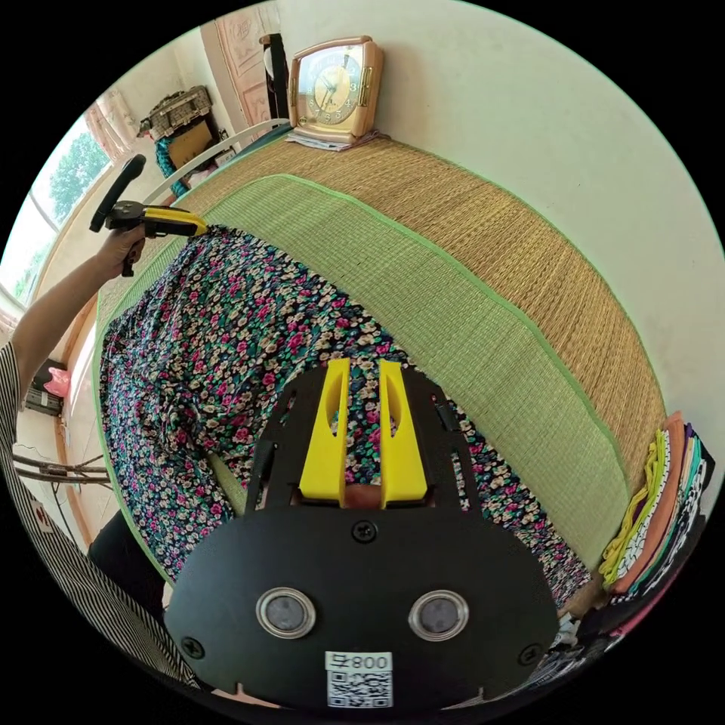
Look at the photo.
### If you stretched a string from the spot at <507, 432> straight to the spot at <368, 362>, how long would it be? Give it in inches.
Approx. 6.2 inches

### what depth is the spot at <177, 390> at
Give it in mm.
Approx. 187 millimeters

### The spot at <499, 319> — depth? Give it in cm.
Approx. 20.4 centimeters

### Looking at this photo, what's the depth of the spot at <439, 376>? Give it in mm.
Approx. 198 millimeters

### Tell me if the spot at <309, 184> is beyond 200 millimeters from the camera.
Yes

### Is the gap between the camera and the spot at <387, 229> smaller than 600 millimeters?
Yes

